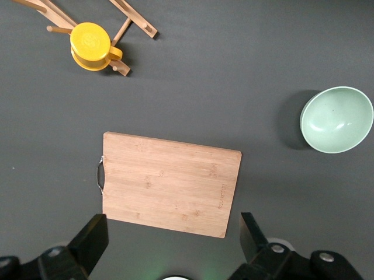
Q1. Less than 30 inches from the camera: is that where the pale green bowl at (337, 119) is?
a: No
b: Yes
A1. b

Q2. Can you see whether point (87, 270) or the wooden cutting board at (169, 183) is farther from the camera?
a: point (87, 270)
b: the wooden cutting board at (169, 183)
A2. b

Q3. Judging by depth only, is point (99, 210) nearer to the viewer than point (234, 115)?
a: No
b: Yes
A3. a

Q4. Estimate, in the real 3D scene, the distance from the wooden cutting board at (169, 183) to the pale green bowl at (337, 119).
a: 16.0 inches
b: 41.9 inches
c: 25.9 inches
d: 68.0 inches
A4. a

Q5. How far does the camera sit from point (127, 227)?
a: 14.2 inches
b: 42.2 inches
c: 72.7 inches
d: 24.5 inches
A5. d

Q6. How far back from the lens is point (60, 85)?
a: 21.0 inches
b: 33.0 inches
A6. a

